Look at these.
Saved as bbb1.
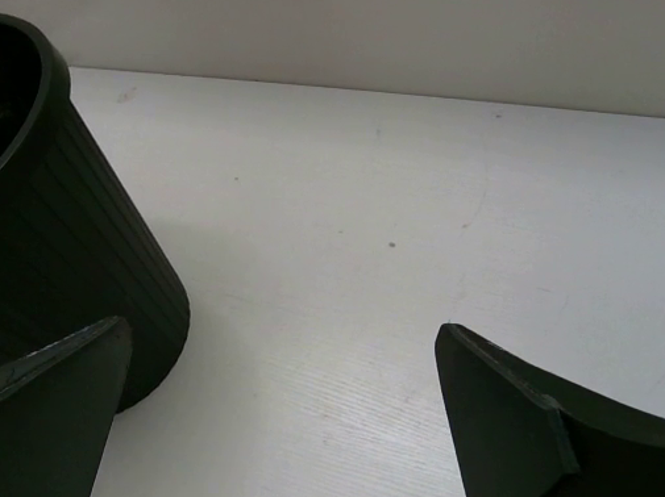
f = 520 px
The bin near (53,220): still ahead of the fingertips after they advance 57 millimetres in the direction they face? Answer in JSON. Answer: {"value": true}
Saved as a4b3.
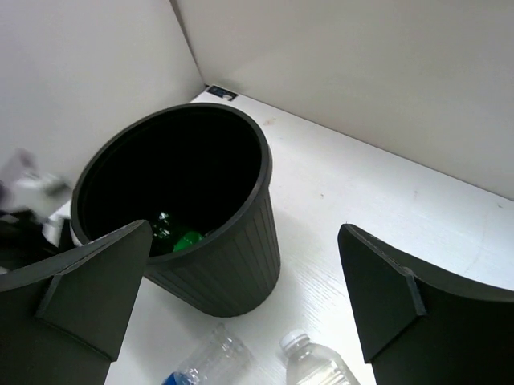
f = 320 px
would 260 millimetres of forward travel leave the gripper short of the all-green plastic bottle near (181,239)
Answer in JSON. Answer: {"value": false}
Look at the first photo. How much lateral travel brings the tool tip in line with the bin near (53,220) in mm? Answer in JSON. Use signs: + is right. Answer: {"right_mm": -141}
